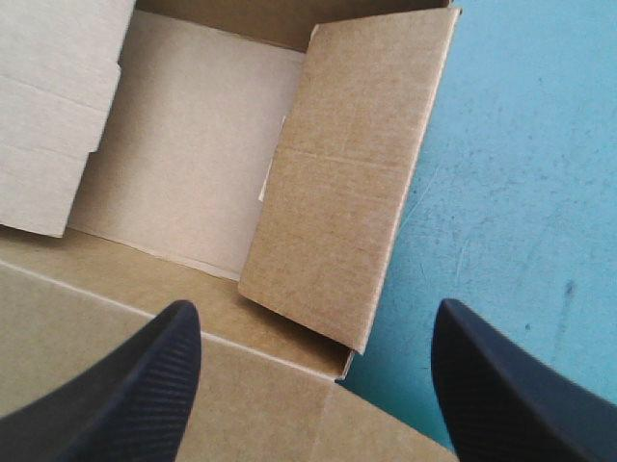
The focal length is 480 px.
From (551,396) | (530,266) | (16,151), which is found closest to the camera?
(551,396)

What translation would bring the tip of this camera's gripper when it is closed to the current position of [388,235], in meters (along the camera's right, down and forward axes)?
(0.036, -0.020, 0.095)

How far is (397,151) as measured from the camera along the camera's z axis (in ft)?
0.739

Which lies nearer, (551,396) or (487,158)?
(551,396)

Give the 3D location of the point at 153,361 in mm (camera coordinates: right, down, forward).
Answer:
(-29, 29, 91)

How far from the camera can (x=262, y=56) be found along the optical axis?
36.6cm

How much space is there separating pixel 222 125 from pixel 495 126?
199 millimetres

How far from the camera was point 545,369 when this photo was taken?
87mm

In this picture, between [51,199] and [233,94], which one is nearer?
[51,199]

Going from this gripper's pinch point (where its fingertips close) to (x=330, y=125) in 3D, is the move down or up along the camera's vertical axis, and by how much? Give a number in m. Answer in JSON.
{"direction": "up", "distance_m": 0.078}

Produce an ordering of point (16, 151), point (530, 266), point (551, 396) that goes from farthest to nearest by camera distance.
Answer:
point (530, 266), point (16, 151), point (551, 396)

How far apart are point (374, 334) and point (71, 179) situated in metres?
0.217

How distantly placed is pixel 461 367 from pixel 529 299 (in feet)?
0.823

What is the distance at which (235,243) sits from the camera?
35.2 cm

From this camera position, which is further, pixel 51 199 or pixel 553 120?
pixel 553 120

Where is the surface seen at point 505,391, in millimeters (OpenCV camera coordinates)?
(33, 31, 81)

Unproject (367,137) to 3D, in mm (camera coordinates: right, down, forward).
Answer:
(30, -36, 240)

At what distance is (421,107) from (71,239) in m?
0.248

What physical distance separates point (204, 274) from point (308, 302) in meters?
0.128

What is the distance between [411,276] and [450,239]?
0.125ft

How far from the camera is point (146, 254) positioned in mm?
354

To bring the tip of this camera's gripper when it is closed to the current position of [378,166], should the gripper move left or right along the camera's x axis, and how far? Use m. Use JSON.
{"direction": "right", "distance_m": 0.033}

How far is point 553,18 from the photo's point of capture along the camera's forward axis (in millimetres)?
340

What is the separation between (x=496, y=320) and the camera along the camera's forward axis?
0.323 meters

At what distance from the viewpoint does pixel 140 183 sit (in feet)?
1.201

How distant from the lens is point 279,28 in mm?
340

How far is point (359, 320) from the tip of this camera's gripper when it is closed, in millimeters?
97
